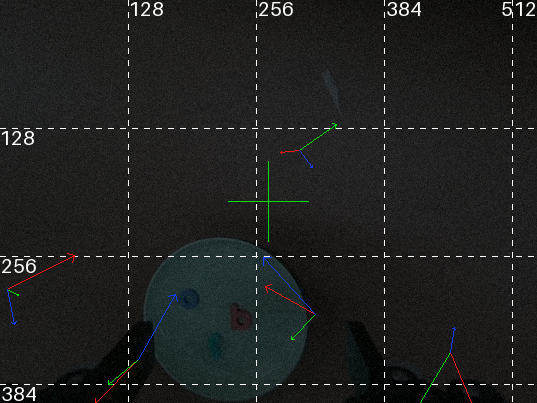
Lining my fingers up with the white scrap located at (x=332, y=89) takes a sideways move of 0.08 m to the right.
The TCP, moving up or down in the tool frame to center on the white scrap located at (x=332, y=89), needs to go 0.18 m up.
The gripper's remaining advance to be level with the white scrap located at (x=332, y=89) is 0.22 m.
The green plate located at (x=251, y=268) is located 0.23 m from the end effector's fingertips.
